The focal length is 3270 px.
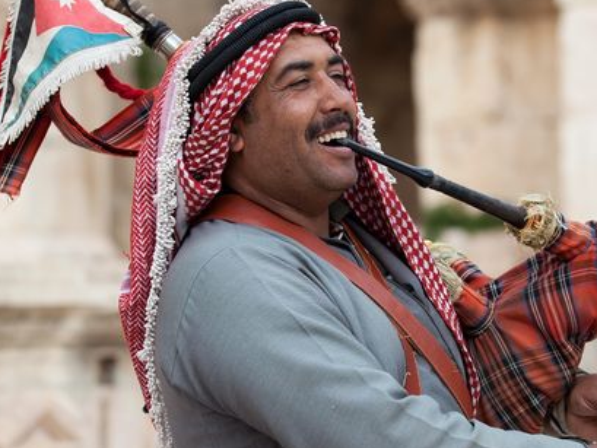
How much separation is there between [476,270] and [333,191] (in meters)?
0.81

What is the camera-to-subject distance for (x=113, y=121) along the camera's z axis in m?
5.70

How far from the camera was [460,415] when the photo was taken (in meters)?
4.59

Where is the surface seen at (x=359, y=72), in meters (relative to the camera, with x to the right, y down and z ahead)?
(0.55, -1.35, 29.10)

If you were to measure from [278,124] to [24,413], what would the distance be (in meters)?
4.52

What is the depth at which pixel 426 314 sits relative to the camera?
5.30 m

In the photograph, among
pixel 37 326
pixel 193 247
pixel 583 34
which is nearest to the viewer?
pixel 193 247

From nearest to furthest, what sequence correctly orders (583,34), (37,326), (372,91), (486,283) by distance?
(486,283) → (37,326) → (583,34) → (372,91)

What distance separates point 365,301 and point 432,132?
12.9 meters

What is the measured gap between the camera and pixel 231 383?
4.62 meters

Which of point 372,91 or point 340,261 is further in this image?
point 372,91

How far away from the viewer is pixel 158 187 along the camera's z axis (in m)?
4.98

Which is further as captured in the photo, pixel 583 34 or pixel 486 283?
pixel 583 34

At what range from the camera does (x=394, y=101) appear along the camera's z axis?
2923 cm

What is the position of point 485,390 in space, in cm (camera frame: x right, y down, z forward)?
(31, 28, 548)

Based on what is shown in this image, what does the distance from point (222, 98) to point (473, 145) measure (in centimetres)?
1270

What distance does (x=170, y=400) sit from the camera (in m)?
4.98

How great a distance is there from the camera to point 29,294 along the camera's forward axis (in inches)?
380

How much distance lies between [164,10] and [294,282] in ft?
60.2

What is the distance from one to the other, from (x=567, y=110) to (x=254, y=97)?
459 inches

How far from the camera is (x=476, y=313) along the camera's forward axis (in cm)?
555

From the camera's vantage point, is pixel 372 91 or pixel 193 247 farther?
pixel 372 91

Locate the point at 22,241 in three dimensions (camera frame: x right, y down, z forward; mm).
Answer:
(-1394, 89, 16528)
